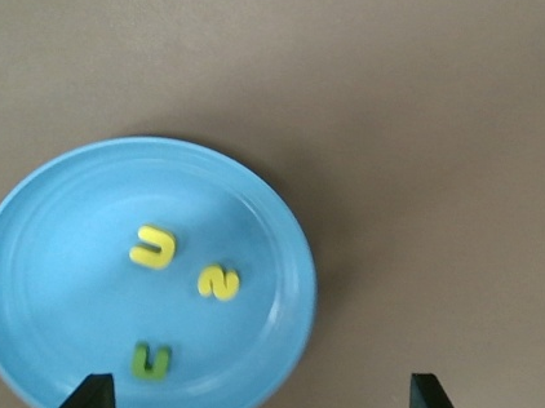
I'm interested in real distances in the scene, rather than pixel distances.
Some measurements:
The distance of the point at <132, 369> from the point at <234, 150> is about 0.156 m.
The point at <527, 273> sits 0.357 m from the camera.
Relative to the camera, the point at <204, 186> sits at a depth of 0.304 m.
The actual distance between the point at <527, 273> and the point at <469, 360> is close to 0.079 m.
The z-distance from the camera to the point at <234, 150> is 0.310 m.
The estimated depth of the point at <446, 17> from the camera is 0.303 m.
